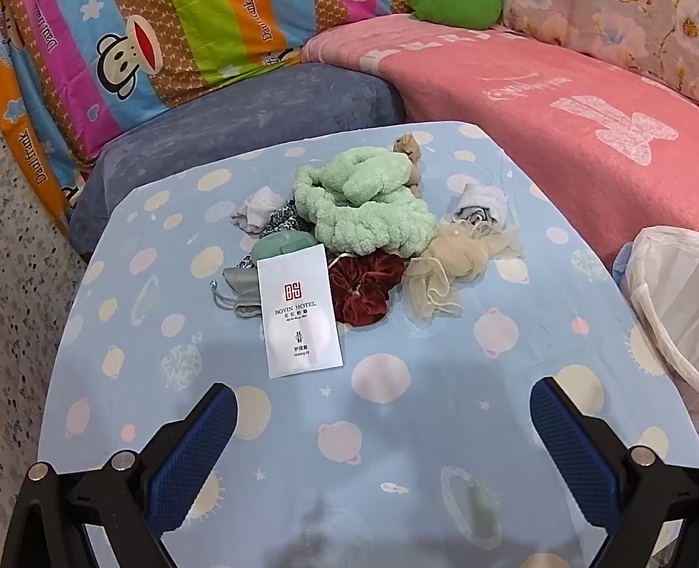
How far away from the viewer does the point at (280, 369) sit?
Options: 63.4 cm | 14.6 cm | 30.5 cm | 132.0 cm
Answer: 30.5 cm
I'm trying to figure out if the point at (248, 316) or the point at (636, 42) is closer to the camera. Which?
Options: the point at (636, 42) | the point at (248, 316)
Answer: the point at (248, 316)
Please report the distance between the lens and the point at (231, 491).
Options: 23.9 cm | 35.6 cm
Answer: 23.9 cm
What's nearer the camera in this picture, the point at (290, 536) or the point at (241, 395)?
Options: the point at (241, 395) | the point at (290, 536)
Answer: the point at (290, 536)
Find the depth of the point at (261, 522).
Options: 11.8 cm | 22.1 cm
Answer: 22.1 cm
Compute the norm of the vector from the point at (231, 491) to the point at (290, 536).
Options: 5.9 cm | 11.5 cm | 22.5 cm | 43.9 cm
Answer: 5.9 cm
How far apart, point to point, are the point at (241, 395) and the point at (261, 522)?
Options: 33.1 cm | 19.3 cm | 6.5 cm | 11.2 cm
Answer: 11.2 cm
